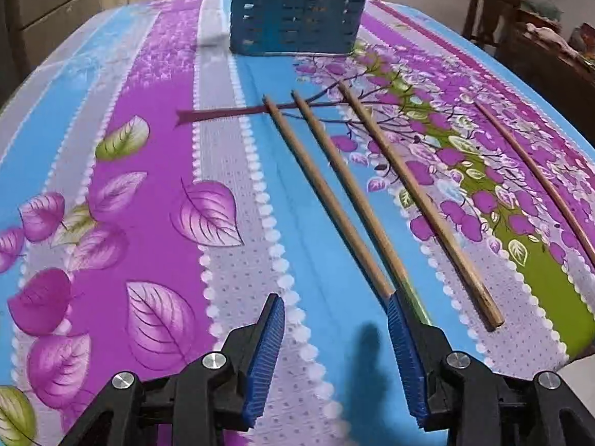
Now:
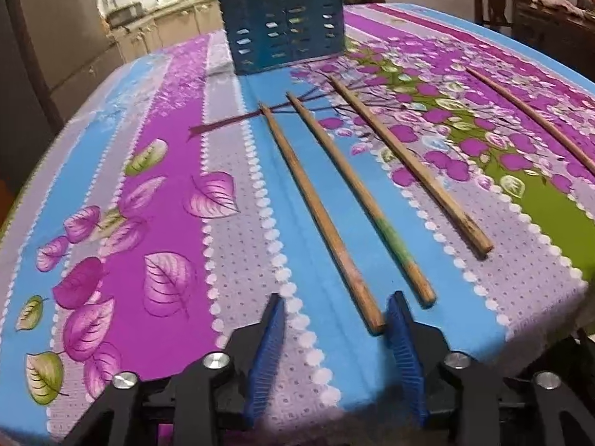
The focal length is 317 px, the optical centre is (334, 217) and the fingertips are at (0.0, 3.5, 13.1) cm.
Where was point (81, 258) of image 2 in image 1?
[42, 267]
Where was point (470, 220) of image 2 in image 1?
[486, 291]
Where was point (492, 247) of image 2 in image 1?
[503, 322]
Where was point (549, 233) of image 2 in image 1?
[544, 306]
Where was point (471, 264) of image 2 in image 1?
[482, 335]
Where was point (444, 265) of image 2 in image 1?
[460, 335]
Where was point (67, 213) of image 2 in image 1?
[24, 195]
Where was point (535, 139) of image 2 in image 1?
[537, 200]
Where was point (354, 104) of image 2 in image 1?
[368, 124]
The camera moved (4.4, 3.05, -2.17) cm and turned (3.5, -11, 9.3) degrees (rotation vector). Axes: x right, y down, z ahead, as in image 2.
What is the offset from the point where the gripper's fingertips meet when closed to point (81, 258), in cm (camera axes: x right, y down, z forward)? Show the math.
Match in image 1: (42, 267)
Lens distortion: too large to triangulate
Depth by eye ~ 16.4 cm
Right of the camera ~ -17.3 cm
Down from the camera ~ 2.8 cm
From the fingertips = (right, down, depth) - fingertips = (-17.3, 2.8, 16.4) - (0.0, 3.5, 13.1) = (-17.3, -0.7, 3.3) cm
Is that point where the fingertips would close? no
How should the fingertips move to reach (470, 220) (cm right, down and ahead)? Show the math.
Match in image 1: (486, 291)
Lens distortion: too large to triangulate
Depth by eye ~ 15.2 cm
Right of the camera ~ 6.9 cm
Down from the camera ~ 0.2 cm
From the fingertips = (right, down, depth) - fingertips = (6.9, 0.2, 15.2) - (0.0, 3.5, 13.1) = (6.9, -3.3, 2.1) cm
Is that point where the fingertips would close? no
